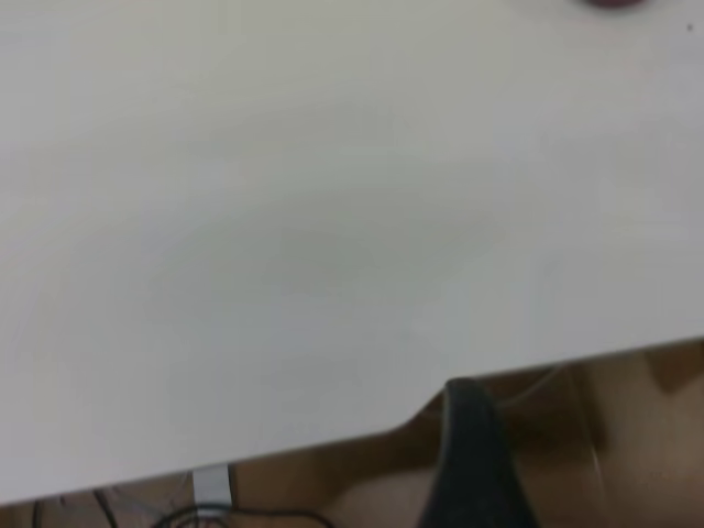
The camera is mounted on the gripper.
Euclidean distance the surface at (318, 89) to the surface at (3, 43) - 10 inches.
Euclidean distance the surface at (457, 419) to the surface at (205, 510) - 40 inches.
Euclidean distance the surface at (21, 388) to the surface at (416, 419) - 10 inches.
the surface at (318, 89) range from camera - 21 inches.
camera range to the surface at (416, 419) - 18 inches.
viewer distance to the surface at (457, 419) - 4 inches.
